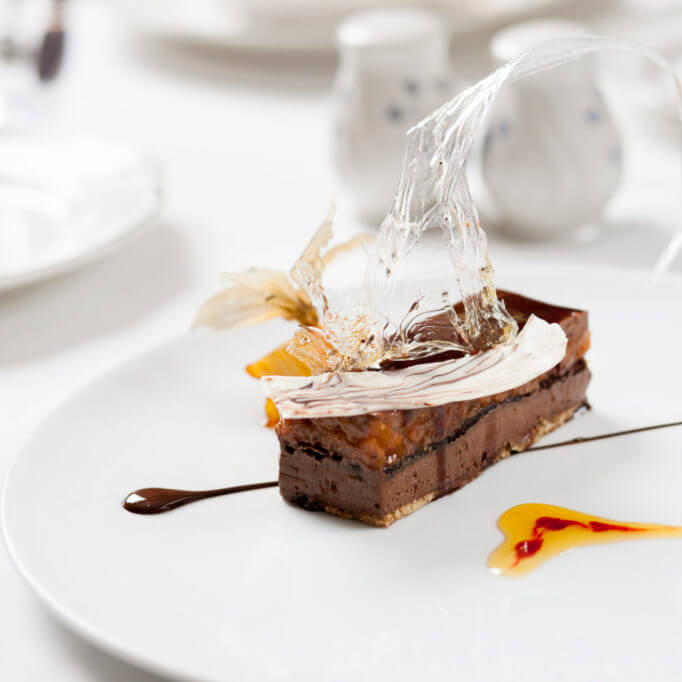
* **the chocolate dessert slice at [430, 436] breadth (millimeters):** 35
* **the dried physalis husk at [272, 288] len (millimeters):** 61
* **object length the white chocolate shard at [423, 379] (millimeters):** 81
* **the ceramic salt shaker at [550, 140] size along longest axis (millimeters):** 80
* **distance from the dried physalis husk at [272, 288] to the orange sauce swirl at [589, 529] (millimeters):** 138
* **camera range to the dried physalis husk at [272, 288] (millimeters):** 582
